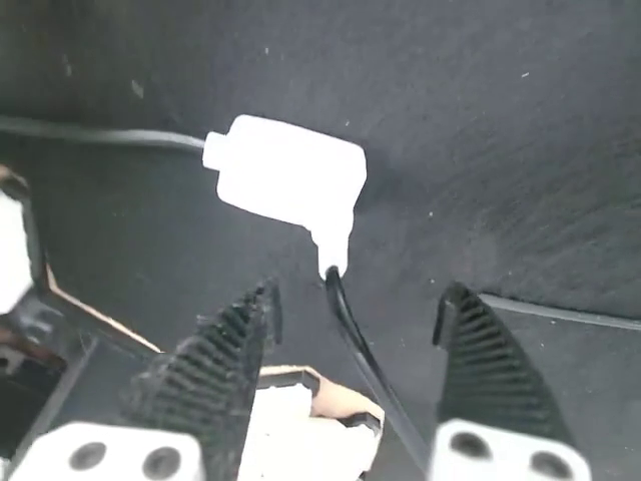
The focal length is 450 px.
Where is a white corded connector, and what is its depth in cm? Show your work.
Location: (285, 180)
Opposite edges: (218, 174), (353, 215)
Apparent span = sqrt((353 - 218)**2 + (215 - 174)**2) = 141 px
Physical span ~ 5.0 cm
Distance = focal length * physical span / apparent span = 450 * 5.0 / 141 = 16.0 cm
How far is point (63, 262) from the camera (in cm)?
21.0
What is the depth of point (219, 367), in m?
0.095
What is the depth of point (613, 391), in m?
0.246
